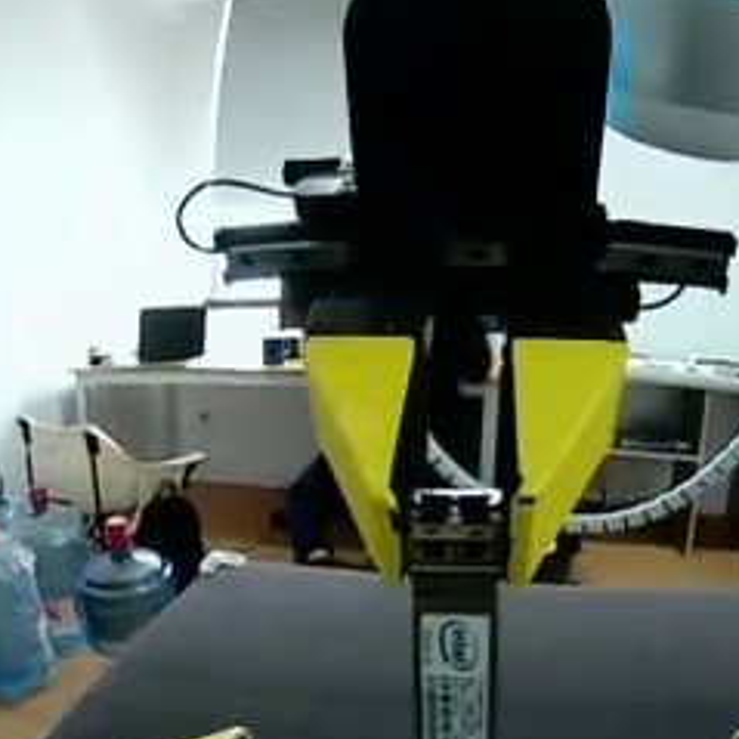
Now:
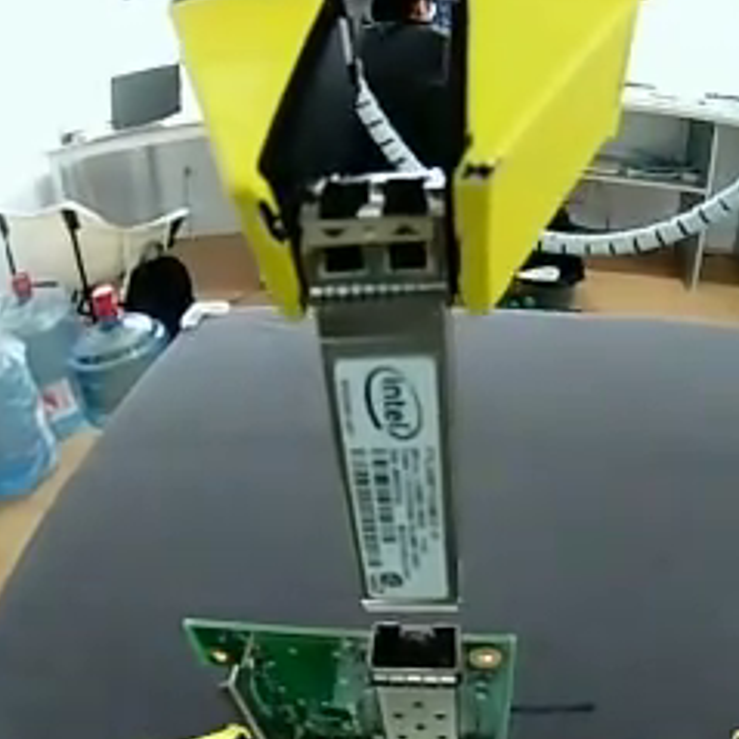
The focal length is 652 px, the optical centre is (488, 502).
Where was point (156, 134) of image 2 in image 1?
[177, 374]
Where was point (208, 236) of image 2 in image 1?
[218, 484]
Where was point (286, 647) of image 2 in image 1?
out of view
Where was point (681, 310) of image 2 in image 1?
[675, 579]
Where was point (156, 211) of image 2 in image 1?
[171, 451]
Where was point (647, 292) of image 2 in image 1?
[642, 562]
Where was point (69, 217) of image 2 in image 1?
[90, 441]
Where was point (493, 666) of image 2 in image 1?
out of view
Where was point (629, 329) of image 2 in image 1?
[622, 600]
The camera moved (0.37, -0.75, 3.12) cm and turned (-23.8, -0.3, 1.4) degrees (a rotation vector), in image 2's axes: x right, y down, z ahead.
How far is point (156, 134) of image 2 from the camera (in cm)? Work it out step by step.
Match in image 1: (177, 374)
Lens distortion: too large to triangulate
Depth by eye ≈ 185.1 cm
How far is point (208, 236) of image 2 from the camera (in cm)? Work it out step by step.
Match in image 1: (218, 484)
Lens distortion: too large to triangulate
Depth by eye ≈ 284.5 cm
